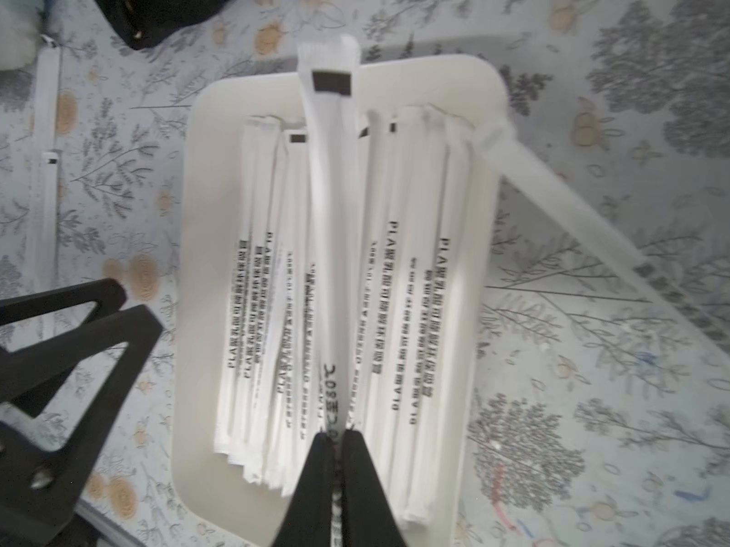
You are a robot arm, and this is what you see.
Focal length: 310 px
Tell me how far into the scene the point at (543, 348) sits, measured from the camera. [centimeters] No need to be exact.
18 cm

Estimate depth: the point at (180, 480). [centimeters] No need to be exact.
20 cm

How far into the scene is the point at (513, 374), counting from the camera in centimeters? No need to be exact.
19 cm

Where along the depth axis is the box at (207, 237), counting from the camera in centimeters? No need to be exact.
21 cm

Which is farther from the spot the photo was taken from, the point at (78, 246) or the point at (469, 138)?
the point at (78, 246)

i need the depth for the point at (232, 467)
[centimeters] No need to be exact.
22 cm

